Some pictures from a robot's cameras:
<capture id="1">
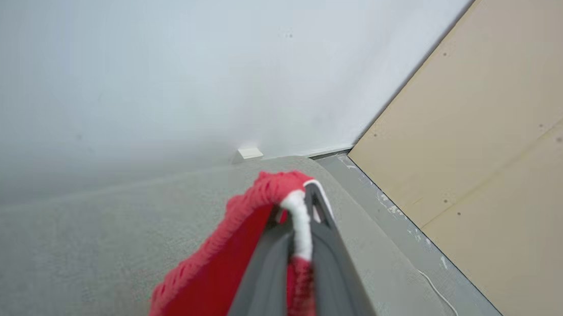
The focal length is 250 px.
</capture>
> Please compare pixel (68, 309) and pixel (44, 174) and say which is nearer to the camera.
pixel (68, 309)
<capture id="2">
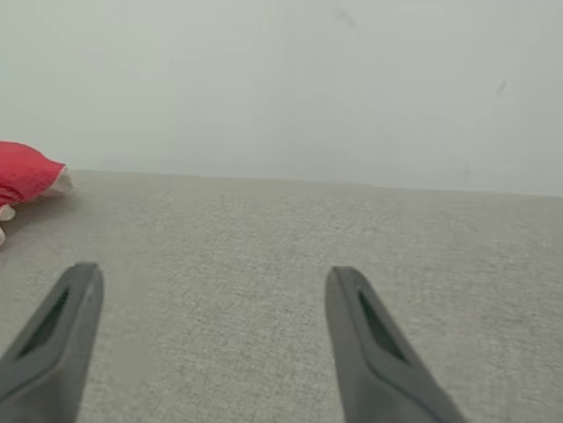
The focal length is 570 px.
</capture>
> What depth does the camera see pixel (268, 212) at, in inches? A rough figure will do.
14
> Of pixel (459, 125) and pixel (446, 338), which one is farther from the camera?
pixel (459, 125)
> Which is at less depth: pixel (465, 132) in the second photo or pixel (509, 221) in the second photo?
pixel (509, 221) in the second photo
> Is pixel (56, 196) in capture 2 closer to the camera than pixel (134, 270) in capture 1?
No.
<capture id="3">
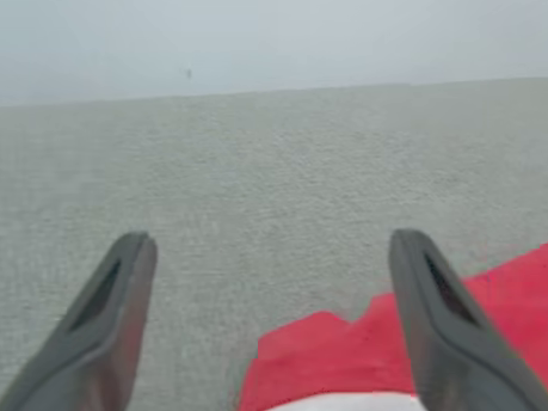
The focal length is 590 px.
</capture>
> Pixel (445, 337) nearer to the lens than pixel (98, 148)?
Yes.
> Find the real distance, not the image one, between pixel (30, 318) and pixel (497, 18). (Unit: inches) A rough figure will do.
30
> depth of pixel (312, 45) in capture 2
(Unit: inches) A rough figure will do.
25
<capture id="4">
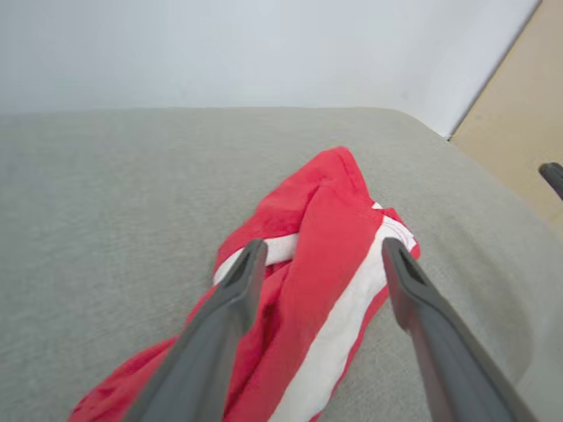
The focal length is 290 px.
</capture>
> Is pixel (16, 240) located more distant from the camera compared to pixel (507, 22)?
No.
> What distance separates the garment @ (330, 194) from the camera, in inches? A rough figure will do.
10
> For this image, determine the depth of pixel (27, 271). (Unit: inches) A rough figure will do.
8
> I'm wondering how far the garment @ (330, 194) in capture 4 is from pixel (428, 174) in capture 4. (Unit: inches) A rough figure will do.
11
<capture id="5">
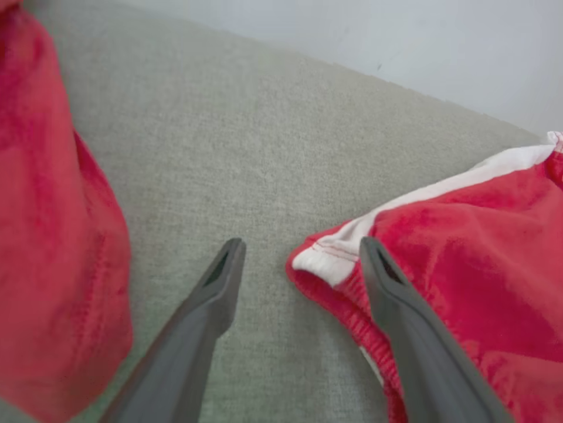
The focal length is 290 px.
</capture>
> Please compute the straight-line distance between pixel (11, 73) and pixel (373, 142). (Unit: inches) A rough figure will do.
8
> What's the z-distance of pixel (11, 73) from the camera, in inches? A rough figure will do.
5
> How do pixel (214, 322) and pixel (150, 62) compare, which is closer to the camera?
pixel (214, 322)
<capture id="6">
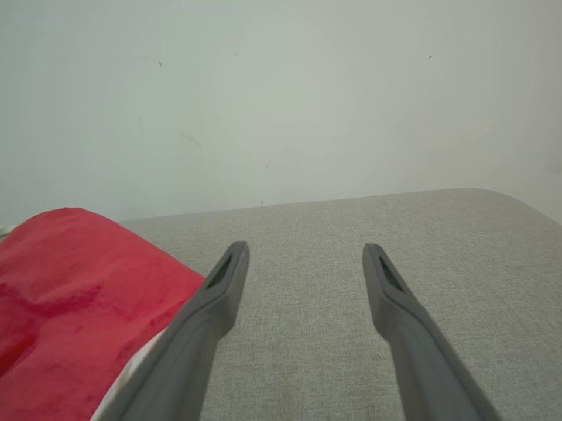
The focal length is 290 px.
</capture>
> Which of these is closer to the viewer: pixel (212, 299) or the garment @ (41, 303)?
pixel (212, 299)
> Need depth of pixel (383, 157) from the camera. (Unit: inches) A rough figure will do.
26
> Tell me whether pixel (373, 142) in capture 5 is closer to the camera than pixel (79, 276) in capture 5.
No.
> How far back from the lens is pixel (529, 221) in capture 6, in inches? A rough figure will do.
13
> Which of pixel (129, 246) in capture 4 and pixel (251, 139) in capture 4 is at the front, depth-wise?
pixel (129, 246) in capture 4
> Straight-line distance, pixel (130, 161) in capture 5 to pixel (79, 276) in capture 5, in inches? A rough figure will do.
3
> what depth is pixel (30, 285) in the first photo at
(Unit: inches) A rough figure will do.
9
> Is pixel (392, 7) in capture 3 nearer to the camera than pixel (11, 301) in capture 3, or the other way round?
pixel (11, 301) in capture 3
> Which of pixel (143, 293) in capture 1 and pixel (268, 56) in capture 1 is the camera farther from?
pixel (268, 56) in capture 1
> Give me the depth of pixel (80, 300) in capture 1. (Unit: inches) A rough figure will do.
10
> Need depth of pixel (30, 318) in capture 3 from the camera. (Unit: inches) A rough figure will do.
9
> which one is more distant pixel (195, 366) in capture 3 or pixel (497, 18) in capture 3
pixel (497, 18) in capture 3
